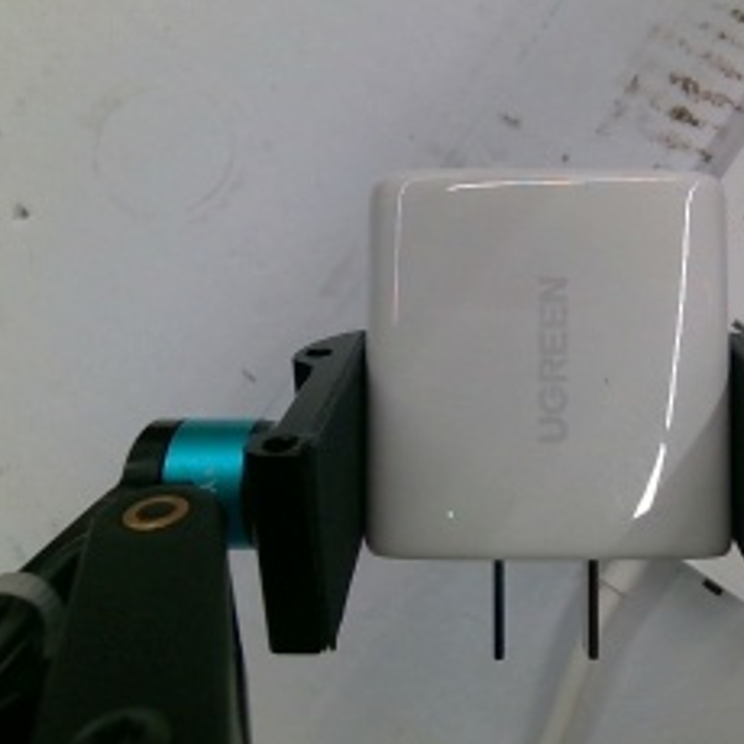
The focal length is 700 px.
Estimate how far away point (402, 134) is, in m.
0.247
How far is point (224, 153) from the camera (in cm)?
24.6
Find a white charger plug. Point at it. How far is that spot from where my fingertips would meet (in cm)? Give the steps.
Where the fingertips would meet: at (542, 418), depth ≈ 11.2 cm
White charger plug: at (551, 350), depth ≈ 8.1 cm
Ahead = object depth - fingertip depth = 8.1 - 11.2 = -3.1 cm
Right of the fingertips ≈ -0.2 cm
Down from the fingertips ≈ -1.0 cm
Total distance = √(ahead² + right² + down²) = √((-3.1)² + (-0.2)² + (-1.0)²) = 3.3 cm
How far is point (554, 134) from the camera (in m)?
0.247
